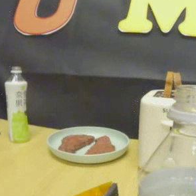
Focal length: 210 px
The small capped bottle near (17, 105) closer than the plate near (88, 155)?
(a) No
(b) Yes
a
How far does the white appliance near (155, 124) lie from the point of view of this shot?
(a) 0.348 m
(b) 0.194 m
a
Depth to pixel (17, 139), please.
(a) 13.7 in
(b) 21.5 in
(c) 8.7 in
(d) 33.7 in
b
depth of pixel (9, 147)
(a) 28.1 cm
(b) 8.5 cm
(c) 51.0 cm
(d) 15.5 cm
c
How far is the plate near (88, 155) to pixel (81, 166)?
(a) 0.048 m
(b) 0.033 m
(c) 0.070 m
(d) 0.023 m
b
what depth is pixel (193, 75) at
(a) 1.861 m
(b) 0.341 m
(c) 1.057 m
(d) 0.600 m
d
